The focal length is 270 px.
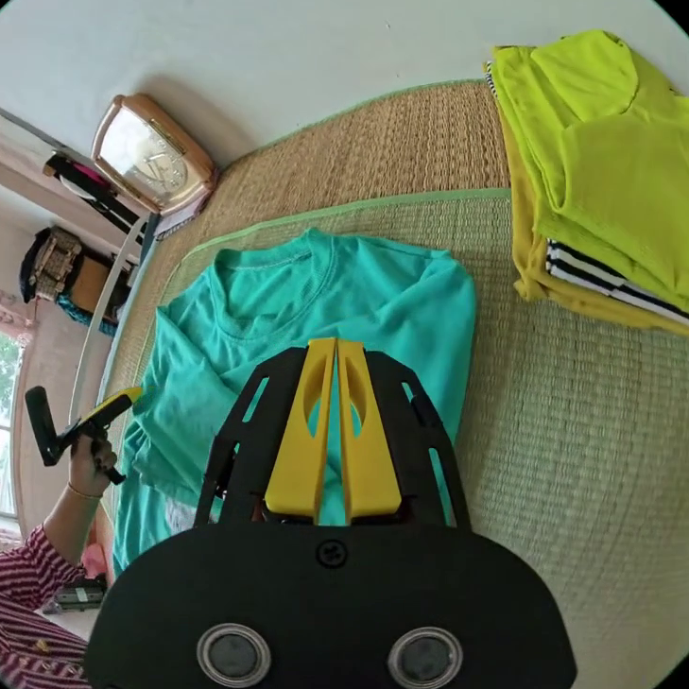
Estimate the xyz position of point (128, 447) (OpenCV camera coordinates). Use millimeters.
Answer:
(-405, 193, 372)

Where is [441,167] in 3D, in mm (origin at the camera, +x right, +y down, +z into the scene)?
(108, -192, 242)

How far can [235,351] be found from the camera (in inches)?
12.13

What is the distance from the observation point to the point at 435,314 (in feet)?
0.615

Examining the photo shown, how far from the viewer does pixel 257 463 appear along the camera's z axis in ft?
0.215

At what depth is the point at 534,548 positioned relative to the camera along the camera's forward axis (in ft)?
0.397

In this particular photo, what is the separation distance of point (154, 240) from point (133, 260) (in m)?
1.228

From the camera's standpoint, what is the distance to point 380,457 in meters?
0.070

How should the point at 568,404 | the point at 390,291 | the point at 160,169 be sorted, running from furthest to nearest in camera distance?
the point at 160,169, the point at 390,291, the point at 568,404

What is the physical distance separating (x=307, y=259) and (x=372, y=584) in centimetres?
29.9

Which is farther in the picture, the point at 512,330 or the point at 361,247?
the point at 361,247

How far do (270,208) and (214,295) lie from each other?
0.529ft

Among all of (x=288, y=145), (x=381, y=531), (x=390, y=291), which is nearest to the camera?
(x=381, y=531)

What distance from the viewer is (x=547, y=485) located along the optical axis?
5.25 inches

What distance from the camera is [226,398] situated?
0.282 metres

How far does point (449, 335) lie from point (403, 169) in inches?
8.45

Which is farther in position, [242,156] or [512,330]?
[242,156]

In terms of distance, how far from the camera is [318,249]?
272mm

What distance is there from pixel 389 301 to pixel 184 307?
37.8cm

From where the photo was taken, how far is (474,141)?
0.743ft

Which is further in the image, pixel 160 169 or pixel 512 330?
pixel 160 169

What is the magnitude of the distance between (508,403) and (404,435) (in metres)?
0.134

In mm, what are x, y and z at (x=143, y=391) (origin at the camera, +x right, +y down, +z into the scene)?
(-364, 85, 391)
